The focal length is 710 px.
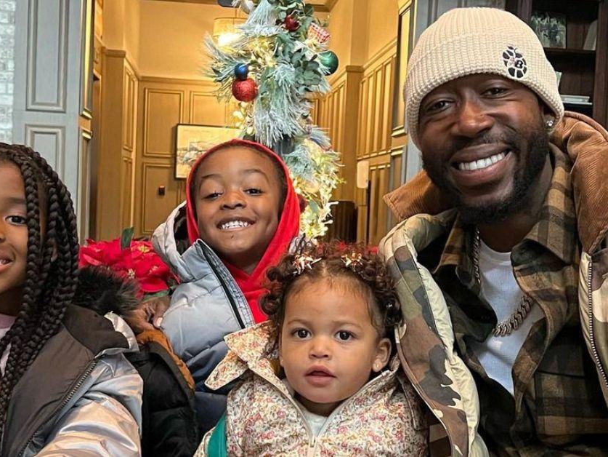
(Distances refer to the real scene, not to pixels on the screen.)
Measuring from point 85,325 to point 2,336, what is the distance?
0.18 m

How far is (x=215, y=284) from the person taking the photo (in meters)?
1.94

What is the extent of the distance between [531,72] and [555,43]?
340 centimetres

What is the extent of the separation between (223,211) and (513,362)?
2.82 feet

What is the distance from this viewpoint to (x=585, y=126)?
5.06 feet

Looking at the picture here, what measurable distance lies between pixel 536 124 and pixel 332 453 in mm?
830

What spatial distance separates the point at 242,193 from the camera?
199cm

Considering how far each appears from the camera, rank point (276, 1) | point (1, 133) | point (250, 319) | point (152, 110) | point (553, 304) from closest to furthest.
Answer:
1. point (553, 304)
2. point (250, 319)
3. point (276, 1)
4. point (1, 133)
5. point (152, 110)

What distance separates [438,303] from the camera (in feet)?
4.94

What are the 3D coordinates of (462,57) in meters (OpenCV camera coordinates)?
(0.34, -0.36, 1.50)

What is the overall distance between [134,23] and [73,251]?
8.42 m

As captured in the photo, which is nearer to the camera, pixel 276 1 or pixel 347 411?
pixel 347 411

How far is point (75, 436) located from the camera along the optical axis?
1366 mm

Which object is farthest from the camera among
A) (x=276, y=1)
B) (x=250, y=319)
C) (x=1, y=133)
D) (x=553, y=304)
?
(x=1, y=133)

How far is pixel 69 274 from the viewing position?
157 centimetres

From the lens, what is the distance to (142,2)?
9884 mm

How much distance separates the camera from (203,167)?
6.78 ft

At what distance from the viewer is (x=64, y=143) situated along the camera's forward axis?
15.0 feet

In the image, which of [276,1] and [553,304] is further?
[276,1]

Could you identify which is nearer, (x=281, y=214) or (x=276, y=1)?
(x=281, y=214)

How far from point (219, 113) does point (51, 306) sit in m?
9.09

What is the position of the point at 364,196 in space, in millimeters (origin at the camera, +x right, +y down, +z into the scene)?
(631, -331, 7439)

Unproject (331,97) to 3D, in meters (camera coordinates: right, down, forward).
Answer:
(0.36, -1.68, 9.15)
